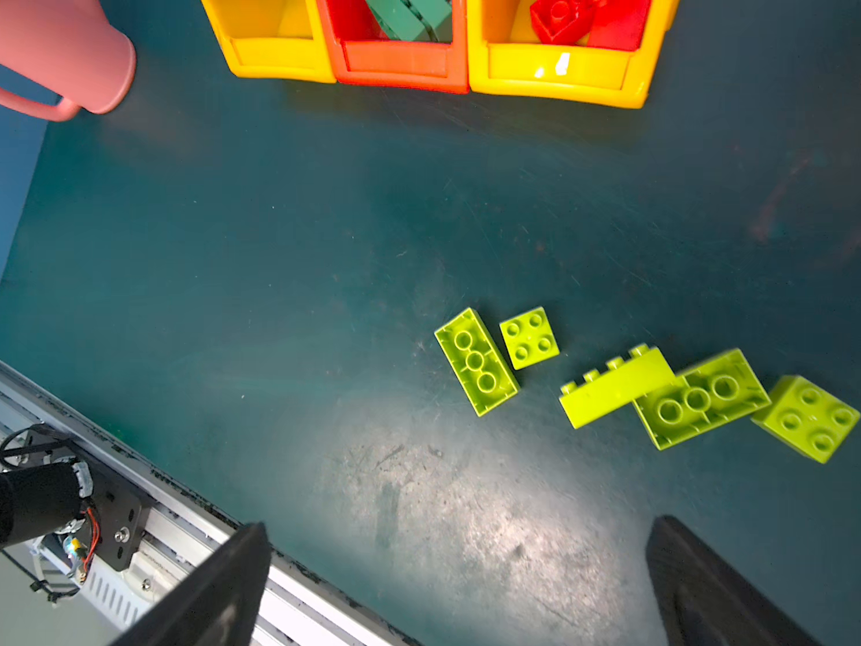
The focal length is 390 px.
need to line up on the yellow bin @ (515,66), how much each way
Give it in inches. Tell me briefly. 1.7in to the right and 4.8in up, roughly.
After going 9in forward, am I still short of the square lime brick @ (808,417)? No.
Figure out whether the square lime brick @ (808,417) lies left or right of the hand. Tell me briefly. Right, as far as I can tell.
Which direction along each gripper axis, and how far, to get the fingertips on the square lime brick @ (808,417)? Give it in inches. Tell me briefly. Shift 7.8in to the right, 1.8in down and 4.5in forward.
